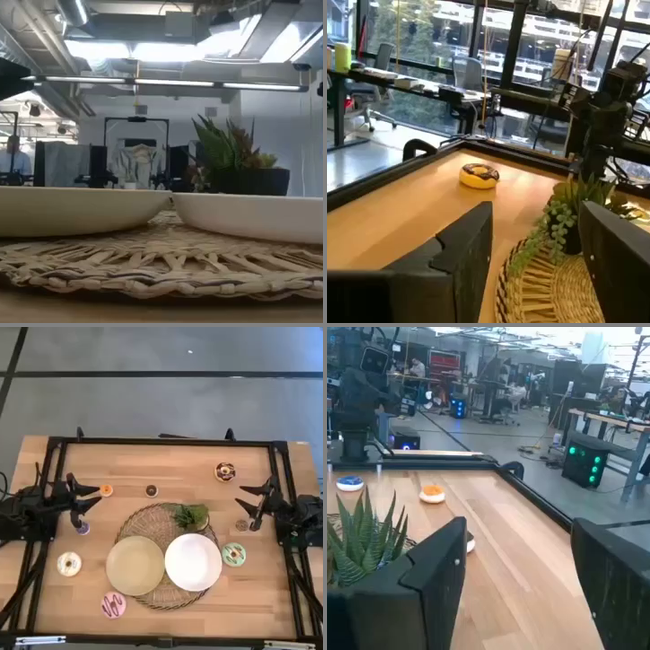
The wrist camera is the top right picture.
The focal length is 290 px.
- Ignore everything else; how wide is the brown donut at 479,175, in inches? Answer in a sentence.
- The estimated width of the brown donut at 479,175 is 3.3 in.
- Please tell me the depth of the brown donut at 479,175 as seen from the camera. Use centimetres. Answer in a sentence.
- The brown donut at 479,175 is at a depth of 59.7 cm.
